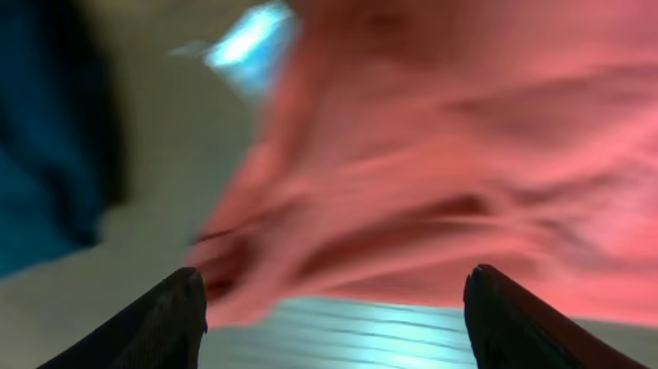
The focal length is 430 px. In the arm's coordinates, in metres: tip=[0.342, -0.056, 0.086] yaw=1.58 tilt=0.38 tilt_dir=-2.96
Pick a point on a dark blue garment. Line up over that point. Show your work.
Dark blue garment: at (16, 163)
Where the gripper would land: (347, 197)
Gap right in the image ~ -0.127 m
Gap up in the image ~ 0.016 m
Image right, in the arm's axes = (cos(yaw), sin(yaw)) = (cos(1.58), sin(1.58)) = (-0.009, 1.000)
Image up, in the arm's axes = (-sin(yaw), cos(yaw)) = (-1.000, -0.009)
Move = gap right * image right + gap up * image up = -0.127 * (-0.009, 1.000) + 0.016 * (-1.000, -0.009) = (-0.015, -0.127) m
Target = tip + move = (0.342, -0.056) + (-0.015, -0.127) = (0.327, -0.183) m
Distance to move = sqrt((-0.015)**2 + (-0.127)**2) = 0.128 m
Lined up before moving (within 0.02 m)? 0.128 >= 0.02, so no
